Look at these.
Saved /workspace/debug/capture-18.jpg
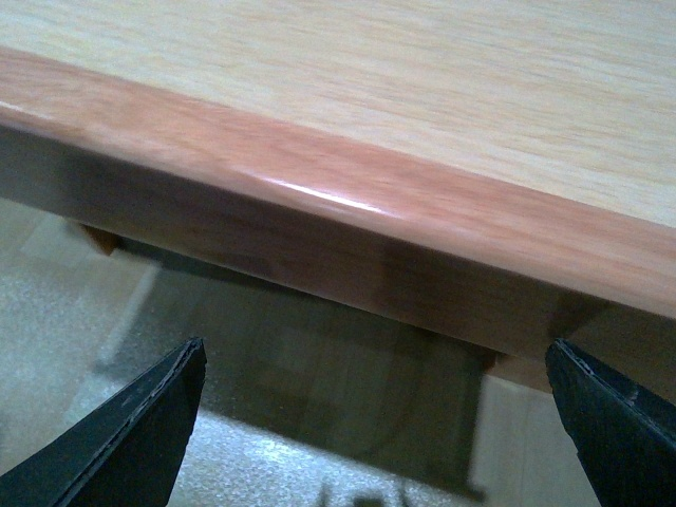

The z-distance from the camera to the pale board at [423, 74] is 5.1 inches.
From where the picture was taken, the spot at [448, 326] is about 4.4 inches away.
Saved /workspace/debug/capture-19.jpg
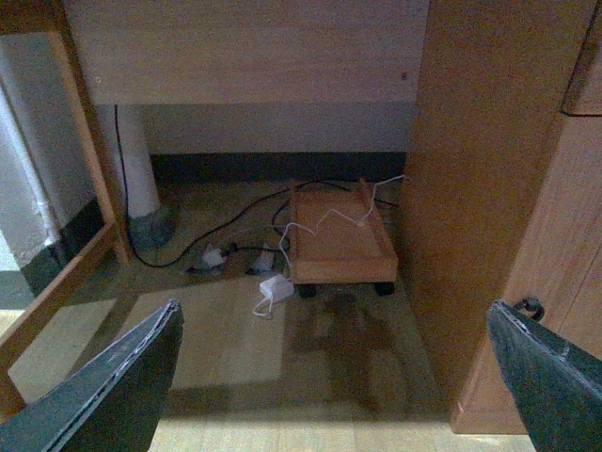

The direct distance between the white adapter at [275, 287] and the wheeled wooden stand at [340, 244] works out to 8.5 inches.
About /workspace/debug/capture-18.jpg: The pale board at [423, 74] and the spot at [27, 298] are 33.7 inches apart.
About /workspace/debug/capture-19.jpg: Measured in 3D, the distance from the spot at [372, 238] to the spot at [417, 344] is 12.4 inches.
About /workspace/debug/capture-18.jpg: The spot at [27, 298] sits 29.3 inches from the camera.
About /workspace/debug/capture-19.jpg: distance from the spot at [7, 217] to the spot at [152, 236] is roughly 13.7 inches
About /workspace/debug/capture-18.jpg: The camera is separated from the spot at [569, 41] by 5.6 inches.
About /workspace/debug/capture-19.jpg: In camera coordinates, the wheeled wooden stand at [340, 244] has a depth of 39.0 inches.
